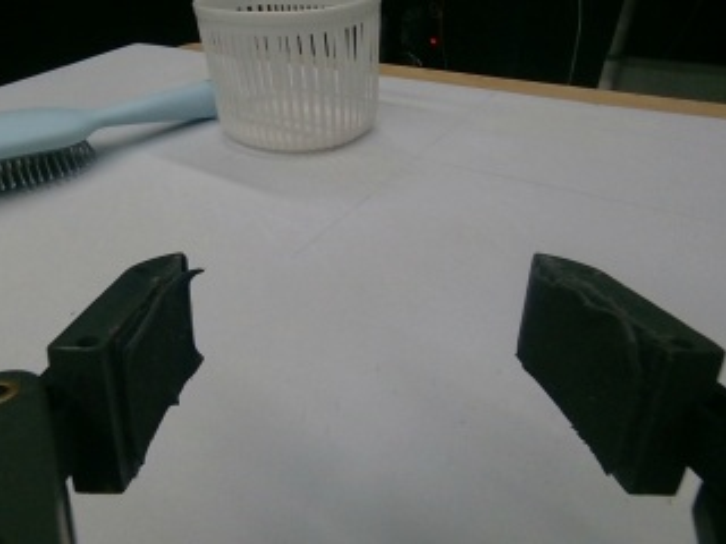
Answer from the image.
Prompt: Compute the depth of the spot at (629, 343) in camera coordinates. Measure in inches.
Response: Roughly 3 in.

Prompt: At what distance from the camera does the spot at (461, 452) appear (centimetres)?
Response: 16 cm.

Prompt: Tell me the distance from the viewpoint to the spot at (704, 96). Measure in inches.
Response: Approximately 55 in.

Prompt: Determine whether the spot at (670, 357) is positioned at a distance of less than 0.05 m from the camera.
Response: no

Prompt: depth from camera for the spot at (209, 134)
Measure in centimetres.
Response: That's 38 cm.

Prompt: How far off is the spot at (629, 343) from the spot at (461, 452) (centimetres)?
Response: The distance is about 10 cm.

